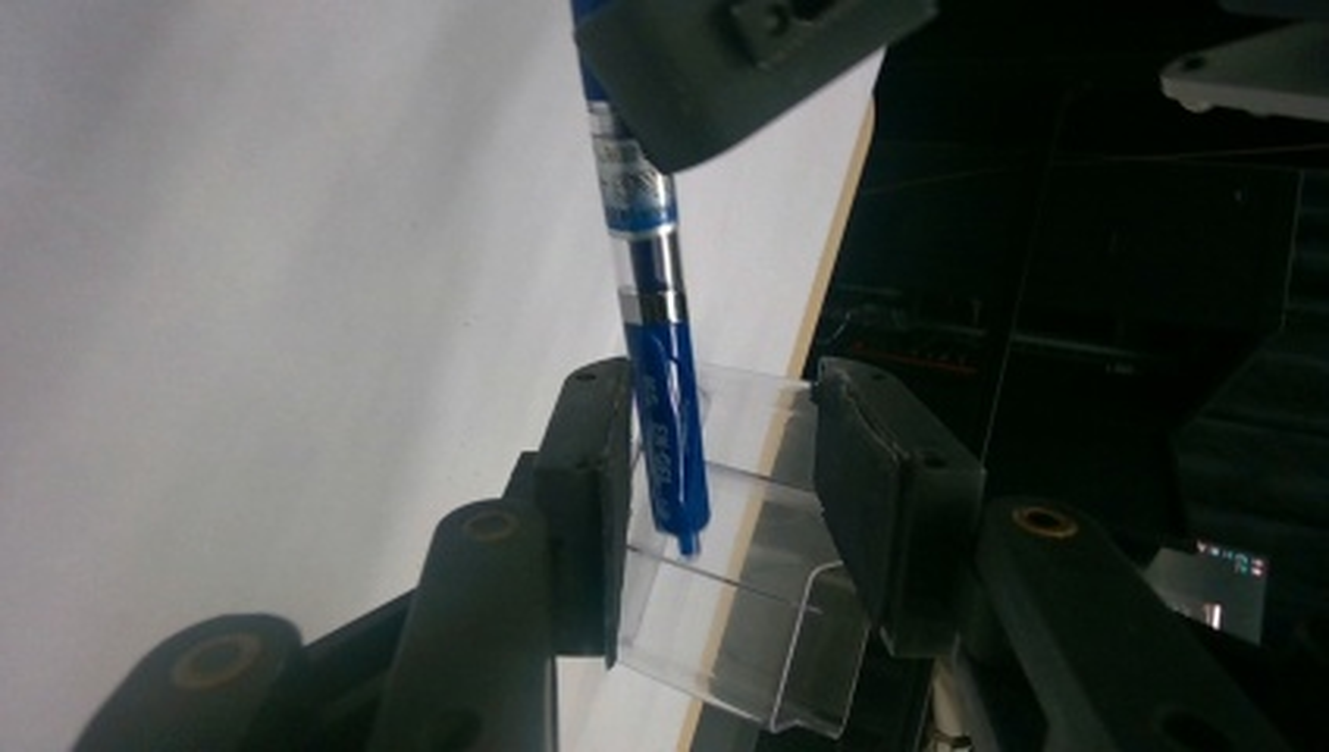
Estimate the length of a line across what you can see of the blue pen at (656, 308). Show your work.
Actual span ≈ 1.1 cm
Edge pixels: (620, 314), (685, 304)
Apparent span = √((685 − 620)² + (314 − 304)²) = 66 px
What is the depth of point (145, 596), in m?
0.132
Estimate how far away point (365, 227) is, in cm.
15.8
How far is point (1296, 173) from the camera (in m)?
1.577
